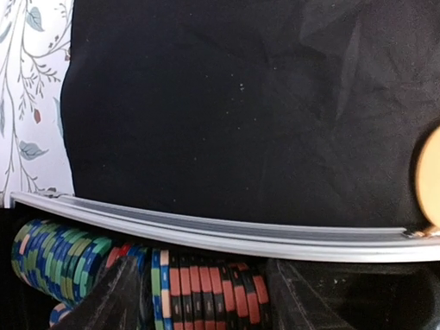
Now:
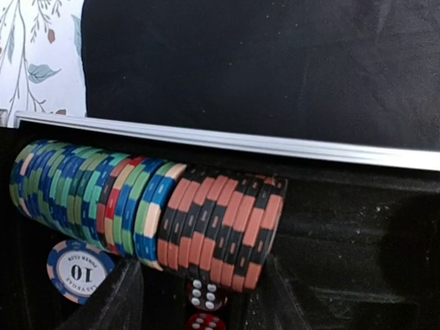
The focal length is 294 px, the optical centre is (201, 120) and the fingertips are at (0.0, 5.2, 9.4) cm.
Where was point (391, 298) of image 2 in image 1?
out of view
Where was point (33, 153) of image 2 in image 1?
[29, 234]
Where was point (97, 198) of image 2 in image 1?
[85, 282]
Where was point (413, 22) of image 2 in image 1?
[373, 104]
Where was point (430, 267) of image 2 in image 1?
[390, 329]
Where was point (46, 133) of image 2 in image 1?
[39, 214]
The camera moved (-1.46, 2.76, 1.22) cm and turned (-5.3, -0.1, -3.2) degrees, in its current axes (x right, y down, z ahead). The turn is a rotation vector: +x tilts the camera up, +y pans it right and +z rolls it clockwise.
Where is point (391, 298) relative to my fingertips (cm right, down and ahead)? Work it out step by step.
Same point in image 1: out of view, so can't triangulate
Depth ≈ 8.0 cm
Right of the camera ≈ 7.1 cm
Down from the camera ≈ 6.7 cm
From the fingertips = (right, down, depth) - fingertips = (7.1, 6.7, 8.0) - (0.0, 5.2, 9.4) = (7.1, 1.5, -1.4) cm
Between the fingers? no
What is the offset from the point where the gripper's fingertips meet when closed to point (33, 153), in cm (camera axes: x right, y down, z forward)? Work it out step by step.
Same point in image 1: (29, 234)
Lens distortion: too large to triangulate
Depth ≈ 11.1 cm
Right of the camera ≈ -7.2 cm
Down from the camera ≈ 1.4 cm
From the fingertips = (right, down, depth) - fingertips = (-7.2, 1.4, 11.1) - (0.0, 5.2, 9.4) = (-7.2, -3.8, 1.7) cm
Between the fingers? no
